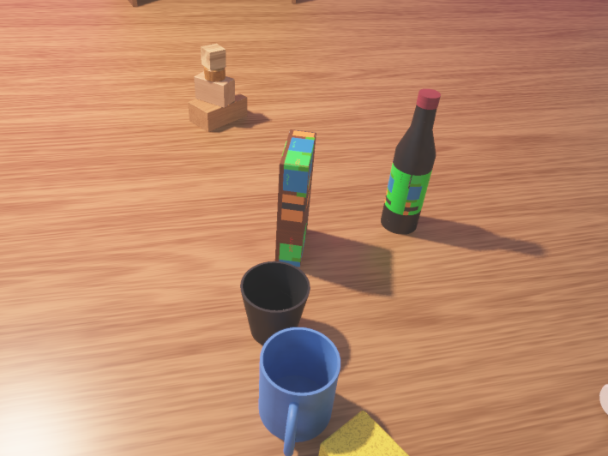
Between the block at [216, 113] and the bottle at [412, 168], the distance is 45.8 centimeters.
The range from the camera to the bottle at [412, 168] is 75.3 centimeters.
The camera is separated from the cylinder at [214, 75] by 99.9 centimeters.
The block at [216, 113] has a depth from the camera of 103.1 centimeters.
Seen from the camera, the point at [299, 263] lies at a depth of 75.5 centimeters.
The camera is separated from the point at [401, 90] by 125.3 centimeters.
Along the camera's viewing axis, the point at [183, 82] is 120.8 centimeters out.
